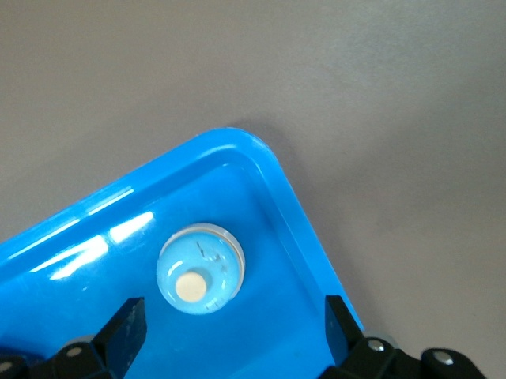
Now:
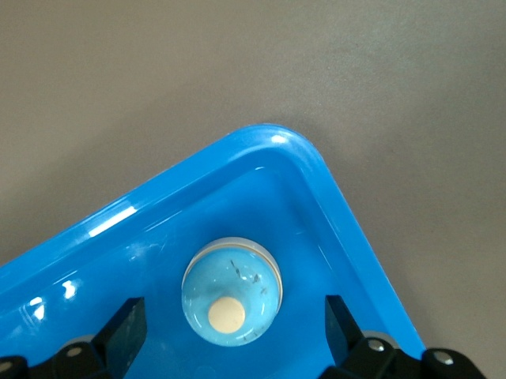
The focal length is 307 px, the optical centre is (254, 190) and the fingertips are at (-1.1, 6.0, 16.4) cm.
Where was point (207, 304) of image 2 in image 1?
[175, 278]
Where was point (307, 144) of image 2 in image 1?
[265, 147]
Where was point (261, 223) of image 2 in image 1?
[228, 211]
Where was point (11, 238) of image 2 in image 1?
[13, 218]
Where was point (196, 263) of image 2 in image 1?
[169, 244]
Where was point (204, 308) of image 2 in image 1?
[173, 281]
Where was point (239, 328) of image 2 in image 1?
[201, 298]
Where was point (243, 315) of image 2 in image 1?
[204, 288]
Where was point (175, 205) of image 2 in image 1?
[154, 194]
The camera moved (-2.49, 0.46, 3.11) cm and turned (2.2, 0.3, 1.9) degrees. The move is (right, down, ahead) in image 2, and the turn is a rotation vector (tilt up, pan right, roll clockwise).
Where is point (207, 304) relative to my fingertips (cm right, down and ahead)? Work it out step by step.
Match in image 1: (175, 278)
Lens distortion: small
Without the rotation = (175, 278) rotated by (-2.2, -0.3, -1.9) degrees = (176, 294)
Disparity in x = 176 - 207 = -31 px
Pixels from centre = 176 - 254 = -78 px
Depth = (focal length * move right - pixels from centre * move ahead) / disparity = (307 * (-2.49) - (-78) * 3.11) / (-31) = (-764.43 - (-242.58)) / (-31) = -521.85 / (-31) = 16.8 cm
Right of the camera = (x - centre x) * depth / focal length = (207 - 254) * 16.8 / 307 = -2.6 cm
Down from the camera = (y - centre y) * depth / focal length = (304 - 190) * 16.8 / 307 = 6.2 cm
Offset = (right, down, depth) - fingertips = (-2.6, 6.2, 16.8) - (-1.1, 6.0, 16.4) = (-1.5, 0.2, 0.4) cm
Is that point where the fingertips would close? yes
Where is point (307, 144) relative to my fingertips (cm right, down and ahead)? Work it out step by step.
Match in image 1: (265, 147)
Lens distortion: small
Without the rotation = (265, 147) rotated by (-2.2, -0.3, -1.9) degrees = (262, 159)
Disparity in x = 262 - 307 = -45 px
Pixels from centre = 262 - 254 = 8 px
Depth = (focal length * move right - pixels from centre * move ahead) / disparity = (307 * (-2.49) - 8 * 3.11) / (-45) = (-764.43 - 24.88) / (-45) = -789.31 / (-45) = 17.5 cm
Right of the camera = (x - centre x) * depth / focal length = (307 - 254) * 17.5 / 307 = 3.0 cm
Down from the camera = (y - centre y) * depth / focal length = (144 - 190) * 17.5 / 307 = -2.6 cm
Offset = (right, down, depth) - fingertips = (3.0, -2.6, 17.5) - (-1.1, 6.0, 16.4) = (4.1, -8.6, 1.1) cm
Is that point where the fingertips would close? no
